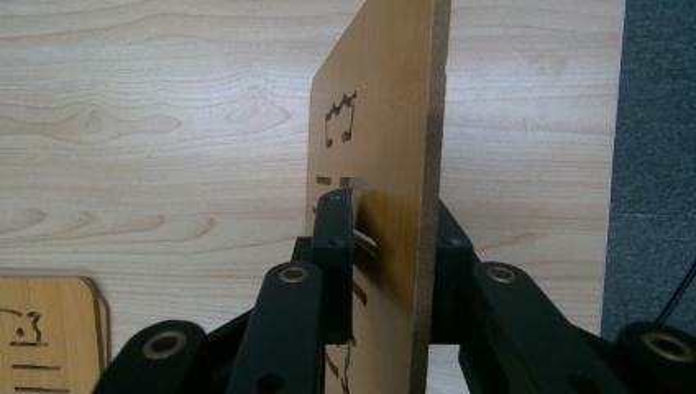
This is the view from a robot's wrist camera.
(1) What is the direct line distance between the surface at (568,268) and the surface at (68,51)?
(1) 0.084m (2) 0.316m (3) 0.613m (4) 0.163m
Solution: (2)
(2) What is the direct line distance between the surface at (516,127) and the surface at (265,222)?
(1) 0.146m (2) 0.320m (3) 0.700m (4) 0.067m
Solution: (1)
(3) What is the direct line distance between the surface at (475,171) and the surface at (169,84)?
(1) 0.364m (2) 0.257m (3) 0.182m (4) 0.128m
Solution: (3)
